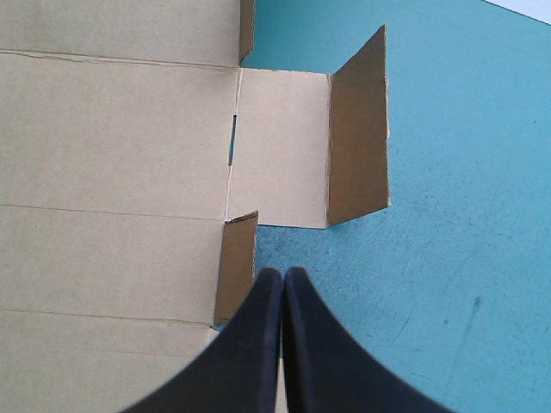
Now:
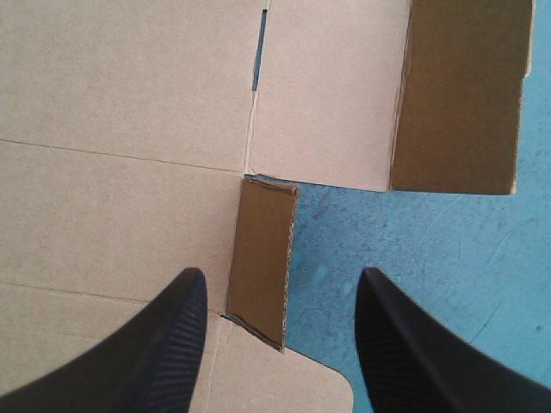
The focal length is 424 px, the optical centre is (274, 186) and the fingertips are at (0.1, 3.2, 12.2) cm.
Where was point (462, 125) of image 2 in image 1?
[361, 173]
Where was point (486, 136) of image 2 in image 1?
[373, 176]
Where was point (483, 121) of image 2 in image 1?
[370, 168]
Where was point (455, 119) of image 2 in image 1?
[357, 171]
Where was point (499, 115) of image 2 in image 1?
[378, 163]
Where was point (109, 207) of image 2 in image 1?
[127, 251]
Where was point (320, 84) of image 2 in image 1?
[274, 159]
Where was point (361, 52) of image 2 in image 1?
[300, 138]
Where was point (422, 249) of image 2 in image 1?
[354, 267]
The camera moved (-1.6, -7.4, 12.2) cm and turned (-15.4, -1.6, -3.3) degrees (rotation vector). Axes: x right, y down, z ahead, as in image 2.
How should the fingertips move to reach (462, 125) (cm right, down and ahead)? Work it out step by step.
Same point in image 1: (361, 173)
Lens distortion: small
With the camera's turn undone = (361, 173) rotated by (15.4, 1.6, 3.3) degrees = (382, 60)
Parallax in x = 382 - 462 = -80 px
Pixels from centre = 382 - 274 = 108 px
Depth = (focal length * move right - pixels from centre * move ahead) / parallax = (424 * (-1.6) - 108 * 12.2) / (-80) = (-678.4 - 1317.6) / (-80) = -1996 / (-80) = 24.9 cm
Right of the camera = (x - centre x) * depth / focal length = (462 - 274) * 24.9 / 424 = 11.0 cm
Down from the camera = (y - centre y) * depth / focal length = (125 - 186) * 24.9 / 424 = -3.6 cm
Offset = (right, down, depth) - fingertips = (11.0, -3.6, 24.9) - (0.1, 3.2, 12.2) = (10.9, -6.8, 12.7) cm
Would closing now pinch that exact spot? no
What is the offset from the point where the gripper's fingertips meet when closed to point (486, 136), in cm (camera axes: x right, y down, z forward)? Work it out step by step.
Same point in image 1: (373, 176)
Lens distortion: small
With the camera's turn undone = (373, 176) rotated by (15.4, 1.6, 3.3) degrees = (394, 64)
Parallax in x = 394 - 486 = -92 px
Pixels from centre = 394 - 274 = 120 px
Depth = (focal length * move right - pixels from centre * move ahead) / parallax = (424 * (-1.6) - 120 * 12.2) / (-92) = (-678.4 - 1464) / (-92) = -2142.4 / (-92) = 23.3 cm
Right of the camera: about 11.5 cm
Down from the camera: about -2.7 cm
Offset = (right, down, depth) - fingertips = (11.5, -2.7, 23.3) - (0.1, 3.2, 12.2) = (11.4, -5.9, 11.1) cm
Would closing now pinch that exact spot? no
